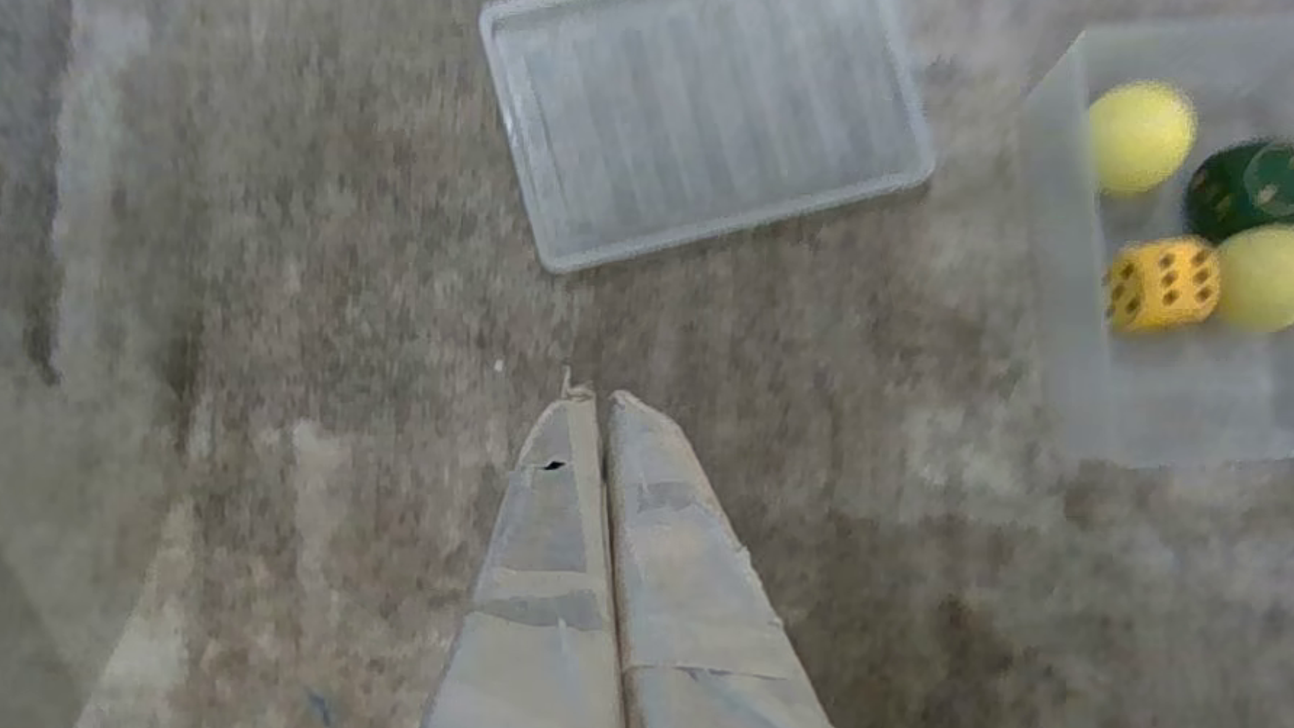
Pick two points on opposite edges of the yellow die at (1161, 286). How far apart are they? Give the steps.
Actual size ≈ 5.4 cm
Opposite edges: (1155, 240), (1167, 326)
Size in pixels = √((1167 - 1155)² + (326 - 240)²) = 87 px
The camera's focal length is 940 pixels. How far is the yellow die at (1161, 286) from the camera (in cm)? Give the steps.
Distance = focal length × actual size / size in pixels = 940 × 5.4 / 87 = 58.3 cm
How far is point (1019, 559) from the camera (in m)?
0.623
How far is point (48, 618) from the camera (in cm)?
61.2
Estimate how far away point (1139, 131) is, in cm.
57.3
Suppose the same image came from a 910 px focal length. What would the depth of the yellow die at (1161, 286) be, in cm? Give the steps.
Distance = focal length × actual size / size in pixels = 910 × 5.4 / 87 = 56.5 cm
